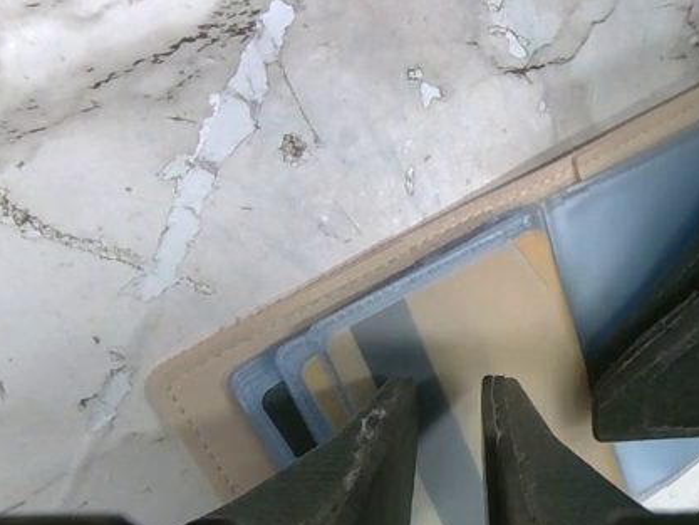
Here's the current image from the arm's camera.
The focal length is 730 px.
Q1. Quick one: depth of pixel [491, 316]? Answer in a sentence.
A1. The distance from the camera to pixel [491, 316] is 161 mm.

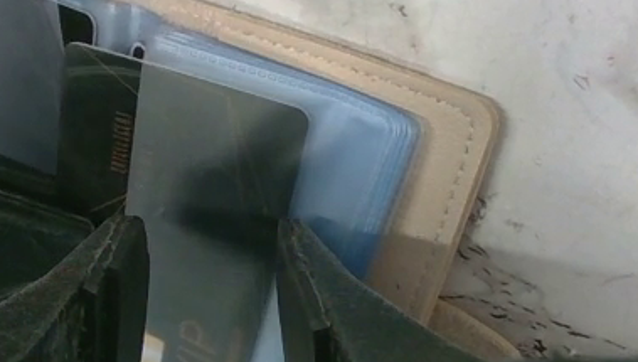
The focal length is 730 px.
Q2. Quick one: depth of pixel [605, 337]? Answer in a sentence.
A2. The distance from the camera to pixel [605, 337] is 133 mm.

